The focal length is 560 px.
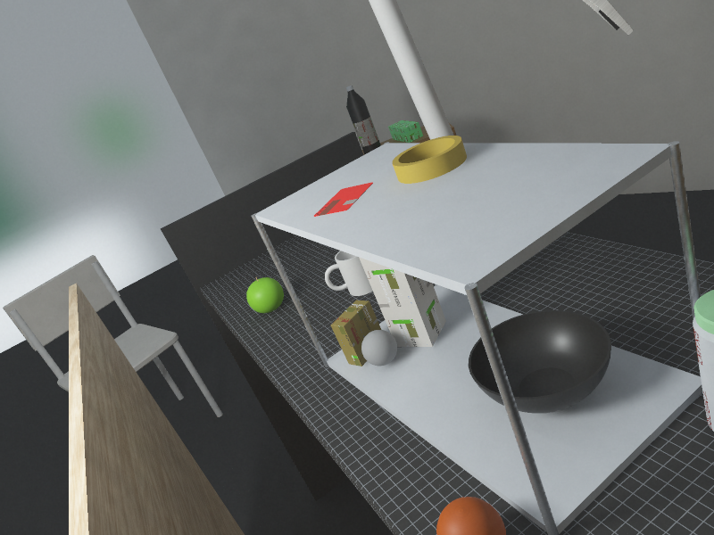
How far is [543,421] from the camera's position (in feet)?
2.18

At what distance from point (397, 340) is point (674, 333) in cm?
39.3

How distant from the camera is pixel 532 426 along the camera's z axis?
0.67 meters

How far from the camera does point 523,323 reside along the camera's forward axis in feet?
2.50

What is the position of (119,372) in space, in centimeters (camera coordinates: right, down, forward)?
(-54.4, 24.0, 127.7)

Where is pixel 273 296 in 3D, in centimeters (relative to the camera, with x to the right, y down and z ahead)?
(-18.1, 6.3, 121.0)

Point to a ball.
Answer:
(379, 348)

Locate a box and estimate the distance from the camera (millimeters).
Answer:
[355, 330], 894 millimeters

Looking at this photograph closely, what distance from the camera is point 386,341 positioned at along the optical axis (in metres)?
0.86

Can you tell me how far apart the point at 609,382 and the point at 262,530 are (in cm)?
153.8

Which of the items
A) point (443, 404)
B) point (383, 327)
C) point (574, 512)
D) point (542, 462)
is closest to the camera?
point (574, 512)

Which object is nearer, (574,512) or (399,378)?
(574,512)

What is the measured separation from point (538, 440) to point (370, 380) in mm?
292

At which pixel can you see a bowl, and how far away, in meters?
(545, 359), 0.748 meters

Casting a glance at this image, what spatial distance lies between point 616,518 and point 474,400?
23.1 centimetres

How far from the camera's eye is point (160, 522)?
84.5cm

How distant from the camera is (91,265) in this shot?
252.7cm

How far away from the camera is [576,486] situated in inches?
22.60

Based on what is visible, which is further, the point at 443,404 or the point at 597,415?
the point at 443,404

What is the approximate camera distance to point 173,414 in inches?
108.27
